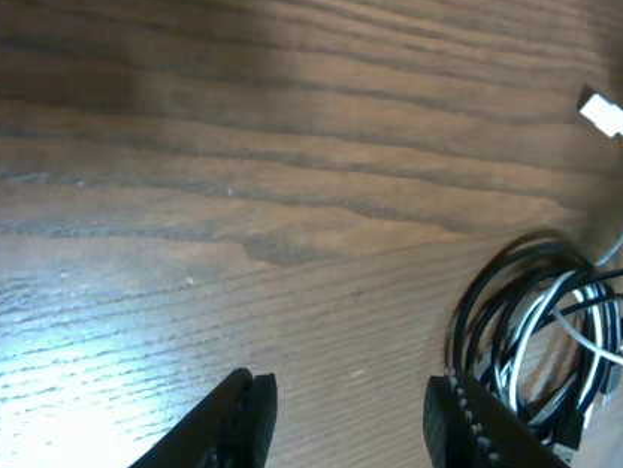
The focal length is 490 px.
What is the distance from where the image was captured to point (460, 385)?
89 mm

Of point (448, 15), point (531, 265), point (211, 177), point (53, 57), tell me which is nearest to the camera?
point (53, 57)

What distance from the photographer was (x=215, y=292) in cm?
16.6

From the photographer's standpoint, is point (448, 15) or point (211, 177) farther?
point (448, 15)

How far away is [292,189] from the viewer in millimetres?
172

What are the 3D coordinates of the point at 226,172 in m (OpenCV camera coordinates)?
(-0.027, -0.020, 0.159)

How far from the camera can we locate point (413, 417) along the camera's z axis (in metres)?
0.230

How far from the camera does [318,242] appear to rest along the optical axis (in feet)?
0.600

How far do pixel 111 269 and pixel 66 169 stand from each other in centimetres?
3.1

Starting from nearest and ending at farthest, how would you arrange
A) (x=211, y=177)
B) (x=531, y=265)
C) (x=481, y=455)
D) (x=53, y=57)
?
(x=481, y=455), (x=53, y=57), (x=211, y=177), (x=531, y=265)

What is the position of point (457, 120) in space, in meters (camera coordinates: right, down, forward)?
(0.064, -0.049, 0.205)

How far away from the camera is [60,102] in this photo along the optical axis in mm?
133

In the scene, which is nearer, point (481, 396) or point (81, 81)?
point (481, 396)

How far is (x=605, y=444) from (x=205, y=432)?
1.269 ft

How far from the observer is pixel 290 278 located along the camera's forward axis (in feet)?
0.589

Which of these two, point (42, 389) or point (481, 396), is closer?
point (481, 396)

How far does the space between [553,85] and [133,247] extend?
208 millimetres

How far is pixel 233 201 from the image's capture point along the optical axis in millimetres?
162

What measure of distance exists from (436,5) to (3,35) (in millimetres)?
146

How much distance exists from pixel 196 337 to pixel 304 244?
4.9 cm

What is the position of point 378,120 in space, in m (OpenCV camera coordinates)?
(0.026, -0.044, 0.184)

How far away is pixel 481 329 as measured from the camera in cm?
23.8

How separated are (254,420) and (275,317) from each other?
0.087 meters
